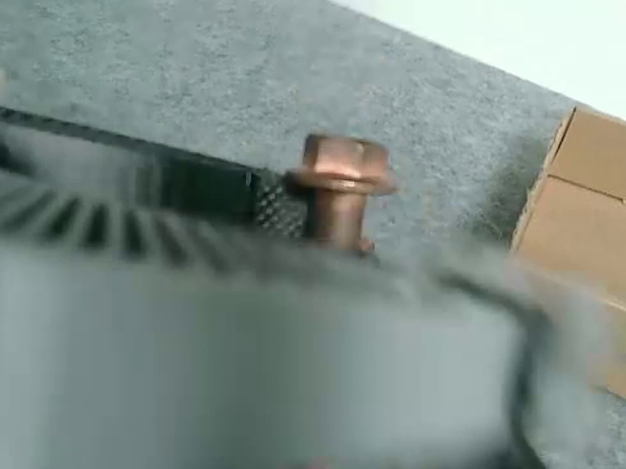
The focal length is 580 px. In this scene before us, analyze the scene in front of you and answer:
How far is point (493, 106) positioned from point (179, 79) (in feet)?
0.755

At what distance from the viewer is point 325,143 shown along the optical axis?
3.94 inches

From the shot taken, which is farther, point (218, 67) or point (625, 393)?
point (218, 67)

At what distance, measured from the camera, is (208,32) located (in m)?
0.465

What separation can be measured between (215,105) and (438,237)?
0.178 m

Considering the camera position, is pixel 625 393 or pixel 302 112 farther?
pixel 302 112

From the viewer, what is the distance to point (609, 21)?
0.402 metres

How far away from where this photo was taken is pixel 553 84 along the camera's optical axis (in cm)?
45.0

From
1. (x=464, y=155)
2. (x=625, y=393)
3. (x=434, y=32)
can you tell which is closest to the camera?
(x=625, y=393)

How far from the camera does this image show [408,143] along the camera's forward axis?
15.01 inches

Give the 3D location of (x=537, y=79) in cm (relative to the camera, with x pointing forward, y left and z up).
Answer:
(45.6, -18.2, 12.6)

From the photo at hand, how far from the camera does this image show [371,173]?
0.333 ft

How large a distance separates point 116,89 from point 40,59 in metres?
0.063

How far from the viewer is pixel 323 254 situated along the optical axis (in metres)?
0.101

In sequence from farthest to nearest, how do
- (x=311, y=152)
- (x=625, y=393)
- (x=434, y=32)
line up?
(x=434, y=32) → (x=625, y=393) → (x=311, y=152)

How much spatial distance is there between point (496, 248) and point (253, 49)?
25.3 centimetres

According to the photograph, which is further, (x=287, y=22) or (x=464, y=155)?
(x=287, y=22)

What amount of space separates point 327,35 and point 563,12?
18.6 centimetres

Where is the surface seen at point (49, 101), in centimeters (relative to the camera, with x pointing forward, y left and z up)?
(38.0, 16.7, 8.5)

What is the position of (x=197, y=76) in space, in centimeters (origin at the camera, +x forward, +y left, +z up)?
(41.8, 8.2, 11.3)

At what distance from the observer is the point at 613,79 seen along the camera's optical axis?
16.59 inches

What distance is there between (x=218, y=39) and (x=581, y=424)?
1.214ft

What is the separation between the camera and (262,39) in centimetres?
46.6
